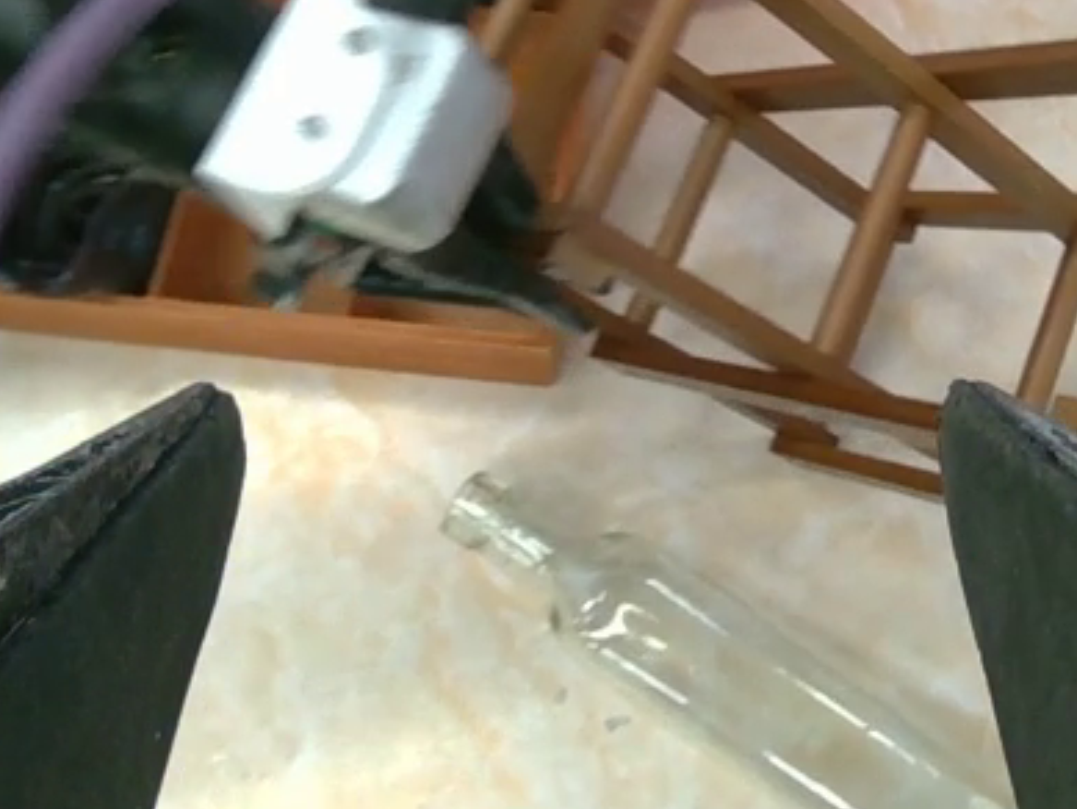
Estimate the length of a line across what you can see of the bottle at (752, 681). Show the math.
True span ≈ 5.3 cm
Endpoints: (709, 743), (785, 637)
Apparent span = √((785 - 709)² + (743 - 637)²) = 130 px
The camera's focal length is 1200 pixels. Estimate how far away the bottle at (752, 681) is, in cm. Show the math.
Distance = focal length · true span / apparent span = 1200 · 5.3 / 130 = 48.9 cm
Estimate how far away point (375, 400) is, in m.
0.548
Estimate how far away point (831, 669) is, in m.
0.504
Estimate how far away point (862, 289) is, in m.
0.399
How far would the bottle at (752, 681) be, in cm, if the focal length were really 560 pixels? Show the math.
Distance = focal length · true span / apparent span = 560 · 5.3 / 130 = 22.8 cm
